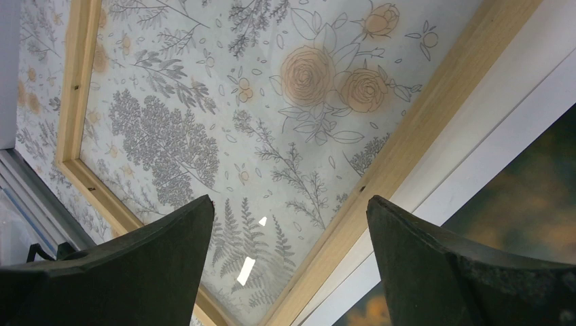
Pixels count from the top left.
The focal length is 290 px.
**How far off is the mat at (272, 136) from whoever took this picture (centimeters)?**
It's 21.9 cm away.

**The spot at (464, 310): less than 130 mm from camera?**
yes

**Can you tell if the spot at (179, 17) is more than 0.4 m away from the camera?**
no

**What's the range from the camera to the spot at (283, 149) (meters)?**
Maybe 0.217 m.

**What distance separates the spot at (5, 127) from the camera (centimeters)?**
The camera is 45.2 cm from the spot at (5, 127).

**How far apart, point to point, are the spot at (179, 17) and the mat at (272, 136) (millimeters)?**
Roughly 126 mm.

